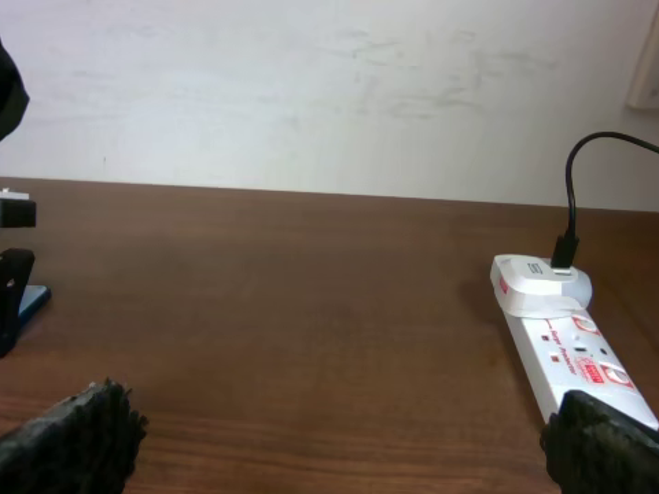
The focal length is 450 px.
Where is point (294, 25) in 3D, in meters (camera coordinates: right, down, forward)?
(-0.041, -0.263, 0.528)

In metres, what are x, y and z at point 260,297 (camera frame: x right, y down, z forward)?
(-0.063, 0.046, 0.412)

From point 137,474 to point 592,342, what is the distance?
0.320m

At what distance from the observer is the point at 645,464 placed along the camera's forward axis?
6.4cm

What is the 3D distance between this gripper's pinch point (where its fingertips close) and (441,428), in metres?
0.223

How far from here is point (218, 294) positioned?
0.415 meters

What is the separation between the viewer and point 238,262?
46.5 cm

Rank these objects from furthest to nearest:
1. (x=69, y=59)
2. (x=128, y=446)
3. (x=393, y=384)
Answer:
(x=69, y=59)
(x=393, y=384)
(x=128, y=446)

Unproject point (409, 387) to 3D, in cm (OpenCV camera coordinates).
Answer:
(5.8, 10.2, 31.9)

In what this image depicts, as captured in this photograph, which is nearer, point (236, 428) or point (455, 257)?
point (236, 428)

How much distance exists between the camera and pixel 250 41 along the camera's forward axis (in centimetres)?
54.1

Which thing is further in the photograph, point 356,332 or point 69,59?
point 69,59

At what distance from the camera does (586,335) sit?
33.3 centimetres

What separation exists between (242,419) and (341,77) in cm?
42.1

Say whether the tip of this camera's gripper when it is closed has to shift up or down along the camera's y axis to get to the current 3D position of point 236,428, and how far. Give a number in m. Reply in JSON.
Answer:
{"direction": "down", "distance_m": 0.082}

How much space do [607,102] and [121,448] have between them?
63.6cm

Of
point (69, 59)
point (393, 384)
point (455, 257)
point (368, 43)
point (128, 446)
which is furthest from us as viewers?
point (69, 59)

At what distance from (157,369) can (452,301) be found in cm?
25.8

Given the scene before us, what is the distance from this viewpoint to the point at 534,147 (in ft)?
1.891

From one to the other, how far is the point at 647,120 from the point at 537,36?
185 mm

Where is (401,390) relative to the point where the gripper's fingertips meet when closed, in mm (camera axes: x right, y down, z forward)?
(49, 68, 223)

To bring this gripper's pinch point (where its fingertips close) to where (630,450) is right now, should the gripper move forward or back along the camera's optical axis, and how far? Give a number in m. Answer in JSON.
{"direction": "back", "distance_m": 0.027}

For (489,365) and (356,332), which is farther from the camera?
(356,332)

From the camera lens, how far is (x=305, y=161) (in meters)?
0.611

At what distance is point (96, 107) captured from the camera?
595mm

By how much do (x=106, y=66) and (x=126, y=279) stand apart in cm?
30.5

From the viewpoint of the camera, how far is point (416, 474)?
26.1 centimetres
